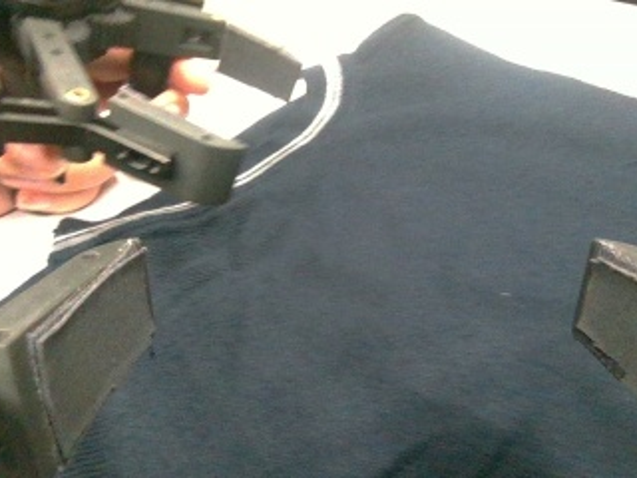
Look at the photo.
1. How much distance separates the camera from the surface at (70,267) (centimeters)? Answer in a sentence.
The camera is separated from the surface at (70,267) by 7.9 cm.
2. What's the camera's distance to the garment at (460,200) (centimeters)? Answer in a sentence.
The garment at (460,200) has a depth from the camera of 20.4 cm.
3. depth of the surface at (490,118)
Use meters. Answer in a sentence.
Seen from the camera, the surface at (490,118) lies at a depth of 0.252 m.
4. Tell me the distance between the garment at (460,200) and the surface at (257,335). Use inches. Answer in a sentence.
The straight-line distance between the garment at (460,200) and the surface at (257,335) is 4.5 in.
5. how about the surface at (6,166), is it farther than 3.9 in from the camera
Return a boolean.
True
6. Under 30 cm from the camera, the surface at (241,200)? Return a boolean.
True
